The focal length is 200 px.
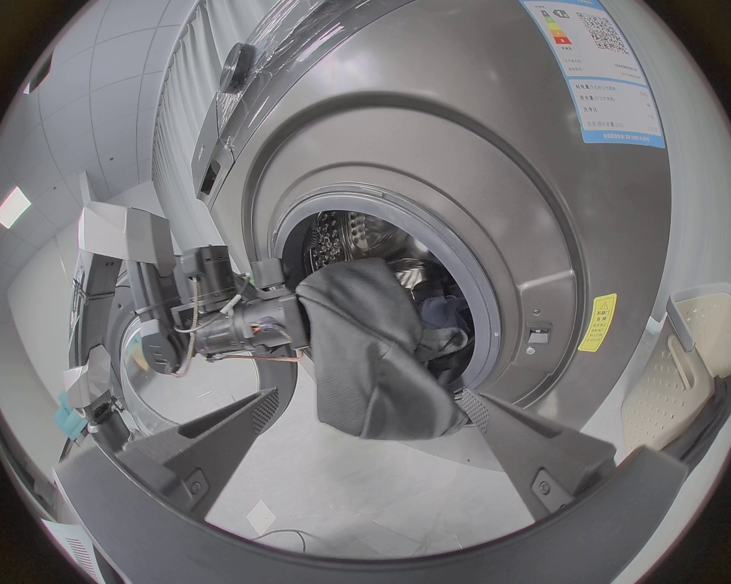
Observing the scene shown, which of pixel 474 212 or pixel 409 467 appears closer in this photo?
pixel 474 212

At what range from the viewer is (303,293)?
0.588 feet

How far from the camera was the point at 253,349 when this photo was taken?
0.619 ft

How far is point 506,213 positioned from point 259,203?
27.5 cm

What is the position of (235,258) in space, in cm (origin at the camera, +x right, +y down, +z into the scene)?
(-26.9, -6.8, 36.2)

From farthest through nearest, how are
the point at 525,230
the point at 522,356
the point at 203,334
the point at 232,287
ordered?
the point at 232,287, the point at 203,334, the point at 522,356, the point at 525,230

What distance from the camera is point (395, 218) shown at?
146 millimetres

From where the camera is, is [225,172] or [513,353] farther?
[225,172]

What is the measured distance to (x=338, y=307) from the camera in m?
0.175

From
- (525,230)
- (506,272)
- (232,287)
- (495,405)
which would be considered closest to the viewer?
(495,405)

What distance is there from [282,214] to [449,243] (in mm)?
188

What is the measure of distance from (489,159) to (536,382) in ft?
0.670

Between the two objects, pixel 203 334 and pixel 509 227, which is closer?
pixel 509 227

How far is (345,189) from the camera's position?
157 millimetres

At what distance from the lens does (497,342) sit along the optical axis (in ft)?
0.502

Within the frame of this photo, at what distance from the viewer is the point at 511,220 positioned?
10.4 centimetres

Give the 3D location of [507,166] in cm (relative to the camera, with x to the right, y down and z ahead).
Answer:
(8.2, -7.2, 8.6)

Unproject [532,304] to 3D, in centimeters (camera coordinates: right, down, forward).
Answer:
(12.7, 1.0, 12.3)

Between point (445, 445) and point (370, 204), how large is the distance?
45.9 cm

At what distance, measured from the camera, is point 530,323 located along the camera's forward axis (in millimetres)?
130

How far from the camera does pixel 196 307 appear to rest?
165mm

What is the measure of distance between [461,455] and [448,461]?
0.093 metres

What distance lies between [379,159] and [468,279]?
113mm
